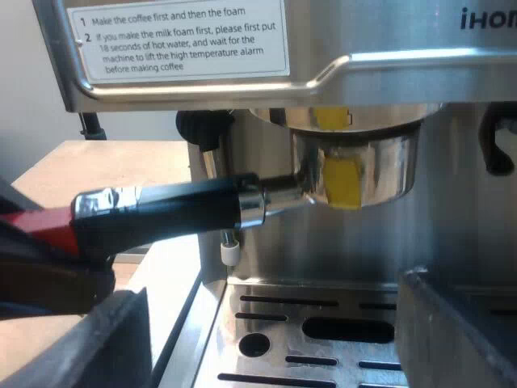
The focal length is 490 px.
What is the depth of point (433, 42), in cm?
14.6
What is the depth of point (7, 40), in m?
1.297
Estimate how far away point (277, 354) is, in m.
0.292
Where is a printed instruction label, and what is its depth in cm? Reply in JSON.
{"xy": [182, 36], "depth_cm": 15.6}
